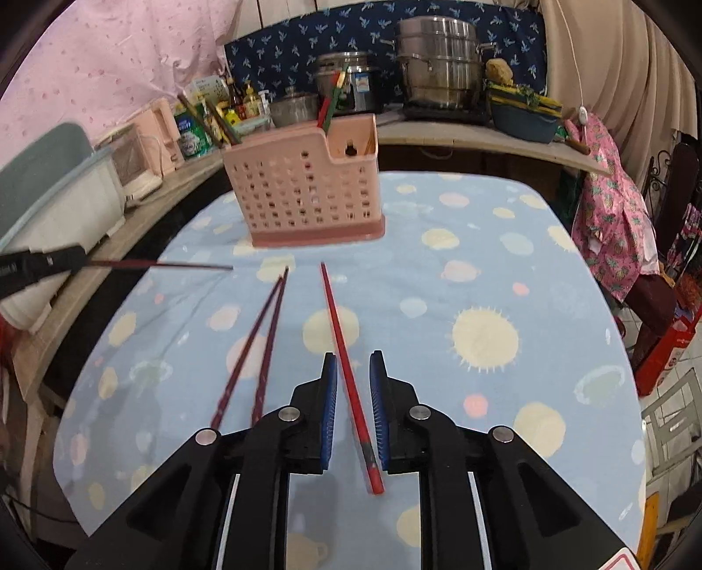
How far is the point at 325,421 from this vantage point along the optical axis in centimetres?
7.8

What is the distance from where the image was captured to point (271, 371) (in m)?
0.225

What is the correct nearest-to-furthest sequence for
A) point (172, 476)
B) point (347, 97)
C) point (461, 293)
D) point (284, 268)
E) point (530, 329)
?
point (172, 476)
point (530, 329)
point (461, 293)
point (284, 268)
point (347, 97)

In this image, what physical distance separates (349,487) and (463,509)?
14.1 centimetres

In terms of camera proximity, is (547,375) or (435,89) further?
(435,89)

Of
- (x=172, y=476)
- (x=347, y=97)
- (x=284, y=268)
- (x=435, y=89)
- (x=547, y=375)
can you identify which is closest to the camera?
(x=172, y=476)

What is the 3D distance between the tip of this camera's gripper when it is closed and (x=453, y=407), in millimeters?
102

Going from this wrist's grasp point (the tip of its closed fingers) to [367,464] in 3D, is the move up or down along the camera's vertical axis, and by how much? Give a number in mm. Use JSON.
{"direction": "down", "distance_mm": 81}

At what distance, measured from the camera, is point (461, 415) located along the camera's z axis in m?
0.175

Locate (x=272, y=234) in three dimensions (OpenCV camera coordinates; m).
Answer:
(-0.108, -0.081, 0.350)

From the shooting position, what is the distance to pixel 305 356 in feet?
0.760

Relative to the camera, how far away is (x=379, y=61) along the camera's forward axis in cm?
83.5

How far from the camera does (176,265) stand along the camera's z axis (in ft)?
1.225

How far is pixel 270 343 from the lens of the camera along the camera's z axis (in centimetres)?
24.4

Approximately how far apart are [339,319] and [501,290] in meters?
0.167

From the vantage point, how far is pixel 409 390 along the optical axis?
9.0 centimetres

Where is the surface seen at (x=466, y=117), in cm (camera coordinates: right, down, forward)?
(34.9, -54.7, 65.4)

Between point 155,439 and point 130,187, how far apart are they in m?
0.660

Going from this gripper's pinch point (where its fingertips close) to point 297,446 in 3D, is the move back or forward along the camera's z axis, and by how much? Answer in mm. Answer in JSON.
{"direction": "back", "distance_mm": 61}

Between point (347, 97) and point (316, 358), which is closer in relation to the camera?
point (316, 358)

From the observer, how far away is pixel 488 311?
235mm

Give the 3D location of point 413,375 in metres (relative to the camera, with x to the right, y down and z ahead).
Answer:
(0.048, 0.064, 0.205)

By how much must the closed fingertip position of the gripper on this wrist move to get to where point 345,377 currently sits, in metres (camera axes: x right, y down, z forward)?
(-0.007, 0.030, 0.083)

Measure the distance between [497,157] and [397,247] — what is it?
590mm

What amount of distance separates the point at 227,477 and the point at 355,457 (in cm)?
12.9

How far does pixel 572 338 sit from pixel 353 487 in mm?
231

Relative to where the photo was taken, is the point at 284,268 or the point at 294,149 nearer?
the point at 294,149
